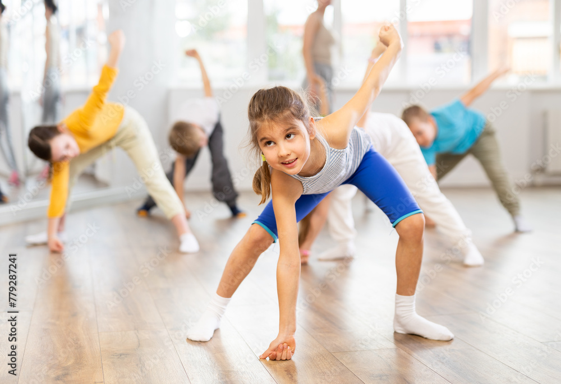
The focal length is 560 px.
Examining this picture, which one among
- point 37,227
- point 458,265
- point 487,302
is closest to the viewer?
point 487,302

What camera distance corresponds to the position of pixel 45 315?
1.69m

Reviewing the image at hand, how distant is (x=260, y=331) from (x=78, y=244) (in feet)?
5.13

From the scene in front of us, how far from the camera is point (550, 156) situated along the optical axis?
5082 millimetres

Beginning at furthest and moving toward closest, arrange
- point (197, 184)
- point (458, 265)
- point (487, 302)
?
point (197, 184), point (458, 265), point (487, 302)

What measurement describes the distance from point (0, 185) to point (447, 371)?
2.93m

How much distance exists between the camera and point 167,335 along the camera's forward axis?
151cm

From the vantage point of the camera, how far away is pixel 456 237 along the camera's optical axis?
7.63 feet

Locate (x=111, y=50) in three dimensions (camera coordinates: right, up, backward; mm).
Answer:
(-729, 613, -2402)

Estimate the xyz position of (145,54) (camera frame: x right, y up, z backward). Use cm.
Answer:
(-113, 116, -466)

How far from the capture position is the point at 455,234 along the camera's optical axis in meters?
2.32

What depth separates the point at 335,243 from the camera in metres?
2.77

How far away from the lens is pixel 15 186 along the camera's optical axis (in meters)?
3.41

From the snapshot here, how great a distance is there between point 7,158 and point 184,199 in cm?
137

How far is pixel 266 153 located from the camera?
49.3 inches

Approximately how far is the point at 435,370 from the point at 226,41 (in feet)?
14.1

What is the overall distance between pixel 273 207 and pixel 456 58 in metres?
4.42

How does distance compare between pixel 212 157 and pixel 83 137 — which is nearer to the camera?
pixel 83 137

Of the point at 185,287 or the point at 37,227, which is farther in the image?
the point at 37,227

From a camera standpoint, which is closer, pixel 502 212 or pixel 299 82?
pixel 502 212

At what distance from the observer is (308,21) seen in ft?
11.9

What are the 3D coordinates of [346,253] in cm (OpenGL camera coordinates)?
(29, -27, -246)

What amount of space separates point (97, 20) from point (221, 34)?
3.98 feet
